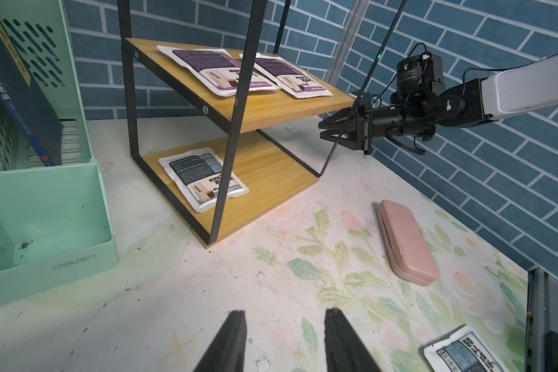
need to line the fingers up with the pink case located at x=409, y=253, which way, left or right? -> right
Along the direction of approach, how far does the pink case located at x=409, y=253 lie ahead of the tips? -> 22.5cm from the fingertips.
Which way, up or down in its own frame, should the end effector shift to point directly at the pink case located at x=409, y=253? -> Shift down.
